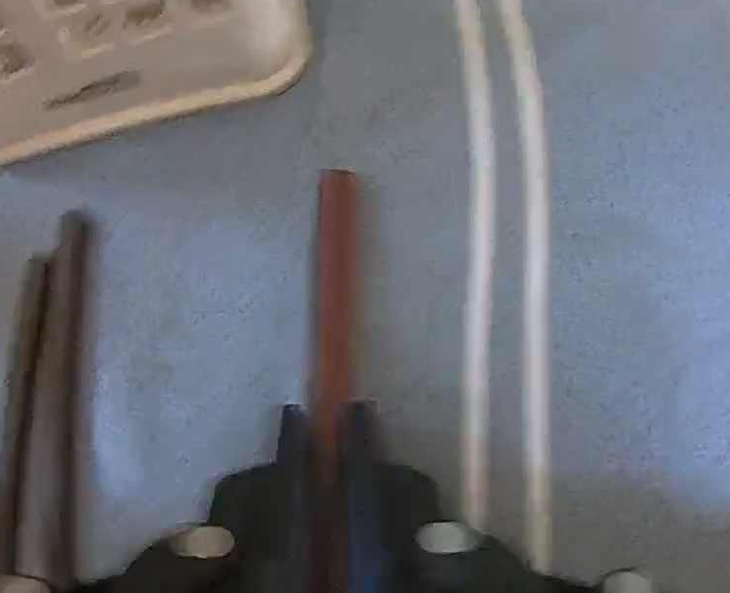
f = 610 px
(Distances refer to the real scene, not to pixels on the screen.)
| measured distance the spot at [592, 423] to the spot at [289, 325] | 7.1 centimetres |
| the spot at [705, 247] range from camera | 12.9 centimetres |
| the spot at [439, 470] camera depth | 12.2 centimetres |
| distance camera to the spot at [592, 423] | 12.1 centimetres |
| the spot at [130, 59] depth from viewpoint | 14.9 centimetres |
| the spot at [705, 247] to the spot at [452, 118] dist | 7.3 centimetres |
| sensor-to-spot at [669, 45] distance | 15.1 centimetres |
| distance from the spot at [439, 470] to the spot at [130, 59] | 13.2 centimetres |
